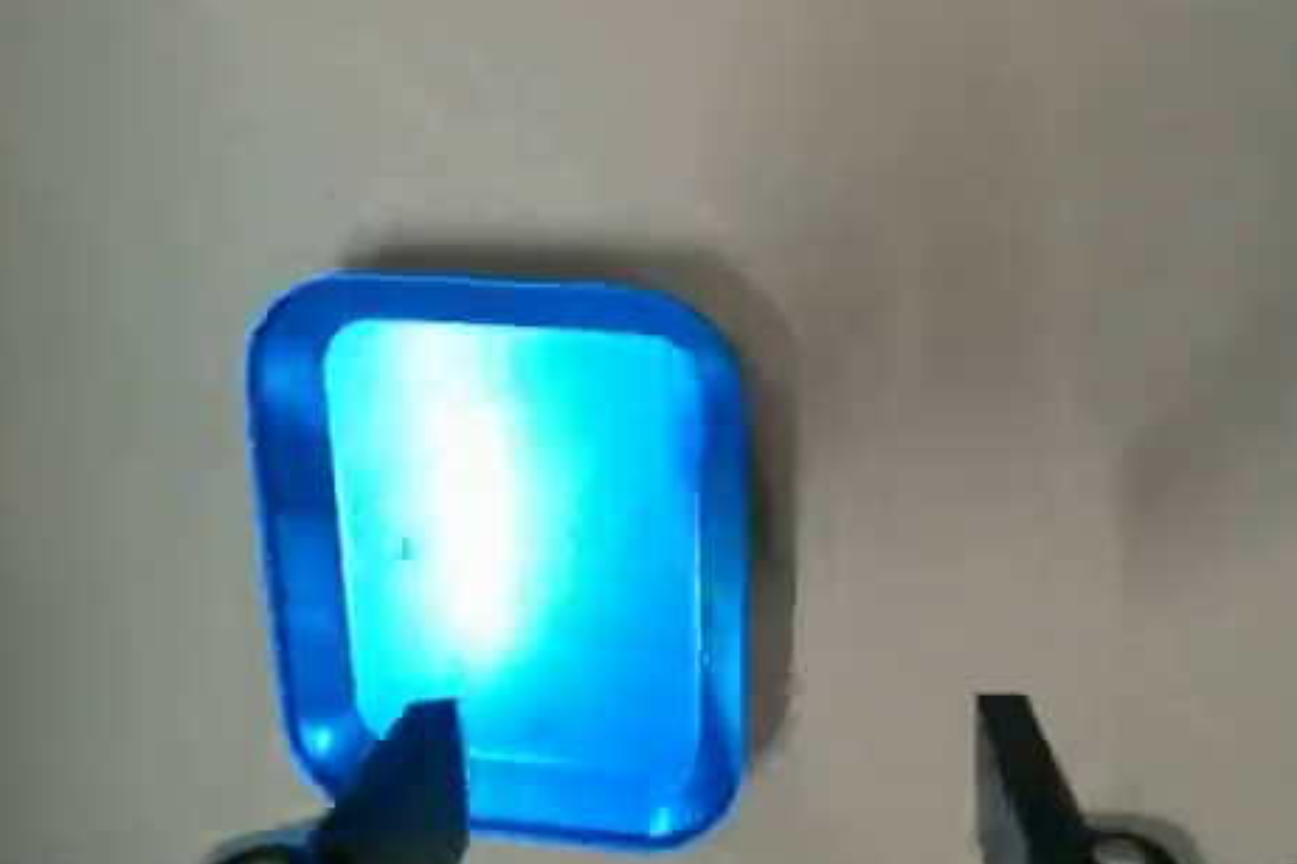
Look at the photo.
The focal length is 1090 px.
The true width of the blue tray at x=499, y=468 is 9.3 cm.
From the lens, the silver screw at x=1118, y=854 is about 10.0 cm away.
